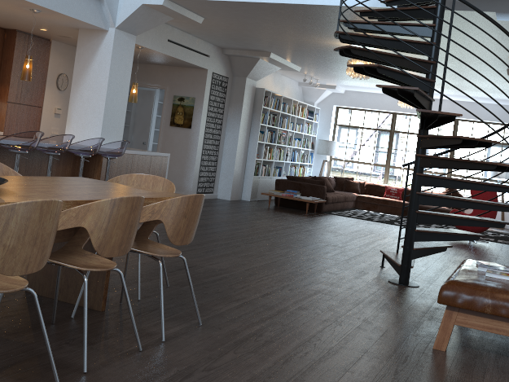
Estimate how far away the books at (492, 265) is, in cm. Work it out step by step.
Edges: (476, 263), (505, 267)
True size ≈ 23.5 cm
Apparent size = √((505 − 476)² + (267 − 263)²) = 29 px
Focal length ≈ 720 px
Distance = focal length × true size / apparent size = 720 × 23.5 / 29 = 583.4 cm
